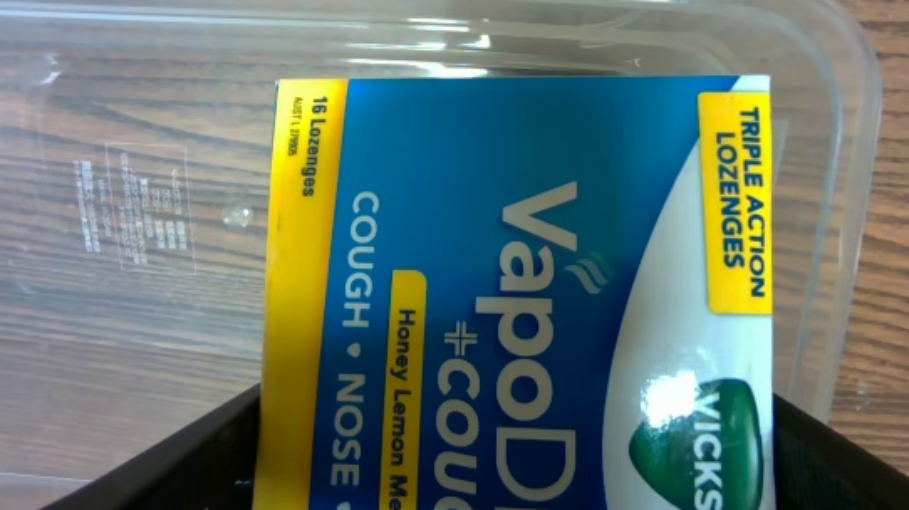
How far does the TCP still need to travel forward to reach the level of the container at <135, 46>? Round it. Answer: 12 cm
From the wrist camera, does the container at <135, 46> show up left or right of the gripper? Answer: Left
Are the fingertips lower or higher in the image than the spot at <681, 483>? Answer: Higher
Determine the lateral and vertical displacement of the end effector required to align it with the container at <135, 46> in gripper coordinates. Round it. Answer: 13 cm to the left, 5 cm up
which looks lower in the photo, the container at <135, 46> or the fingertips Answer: The fingertips
